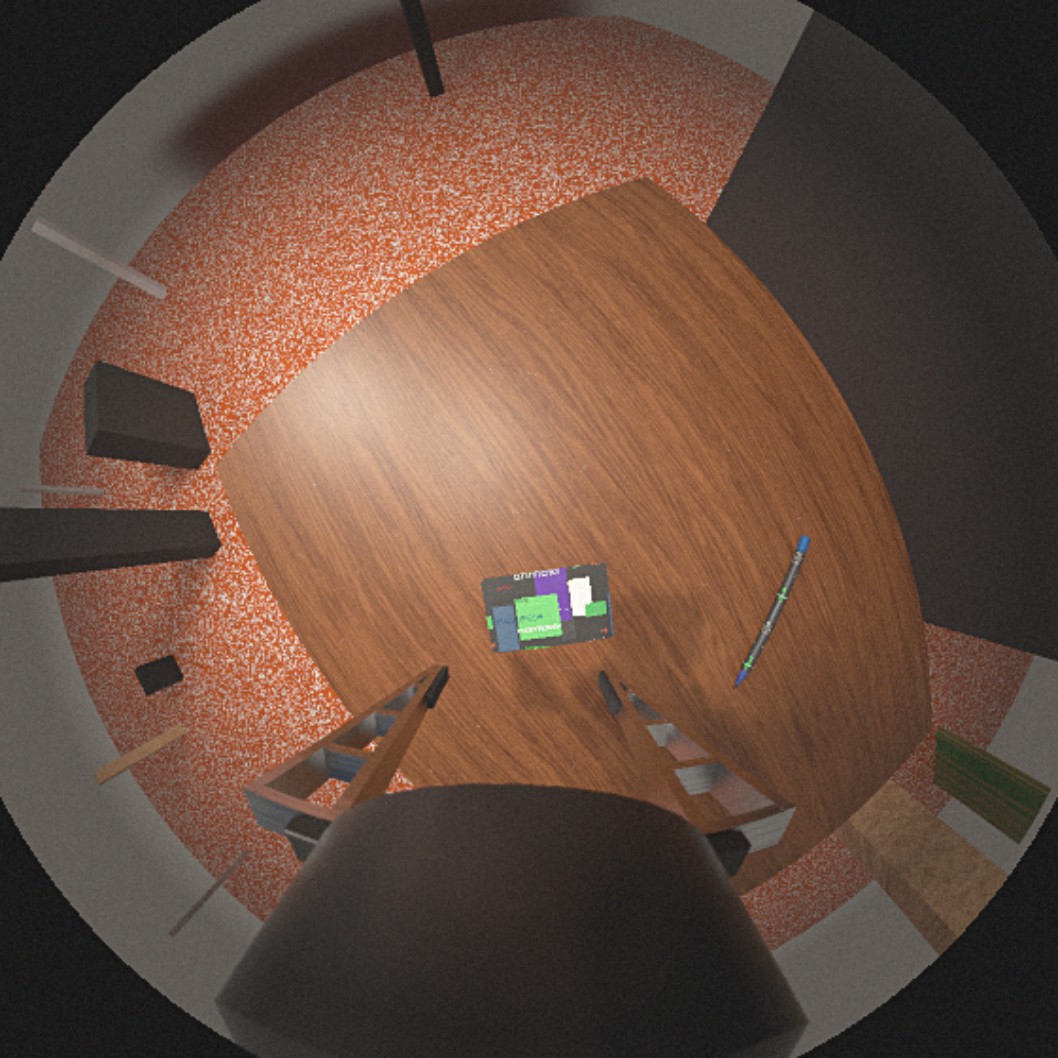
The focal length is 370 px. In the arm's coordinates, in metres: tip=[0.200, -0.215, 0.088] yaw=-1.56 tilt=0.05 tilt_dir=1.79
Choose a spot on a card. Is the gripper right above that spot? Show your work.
Card: at (548, 607)
Where the gripper would land: (532, 615)
Gap right in the picture ≈ 0.010 m
Gap up in the picture ≈ 0.007 m
Picture right, in the arm's axes = (cos(yaw), sin(yaw)) = (cos(-1.56), sin(-1.56)) = (0.011, -1.000)
Picture up, in the arm's axes = (-sin(yaw), cos(yaw)) = (1.000, 0.011)
Move = gap right * picture right + gap up * picture up = 0.010 * (0.011, -1.000) + 0.007 * (1.000, 0.011) = (0.007, -0.010) m
Goal = tip + move = (0.200, -0.215) + (0.007, -0.010) = (0.207, -0.225) m
Length of the move = sqrt(0.007^2 + (-0.010)^2) = 0.012 m
Lined up (within 0.02 m)? 0.012 < 0.02, so yes
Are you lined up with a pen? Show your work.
Pen: at (775, 609)
Where the gripper would land: (532, 615)
Gap right in the picture ≈ 0.185 m
Gap up in the picture ≈ 0.005 m
Picture right, in the arm's axes = (cos(yaw), sin(yaw)) = (cos(-1.56), sin(-1.56)) = (0.011, -1.000)
Picture up, in the arm's axes = (-sin(yaw), cos(yaw)) = (1.000, 0.011)
Move = gap right * picture right + gap up * picture up = 0.185 * (0.011, -1.000) + 0.005 * (1.000, 0.011) = (0.007, -0.185) m
Goal = tip + move = (0.200, -0.215) + (0.007, -0.185) = (0.207, -0.400) m
Length of the move = sqrt(0.007^2 + (-0.185)^2) = 0.185 m
Lined up (within 0.02 m)? 0.185 >= 0.02, so no
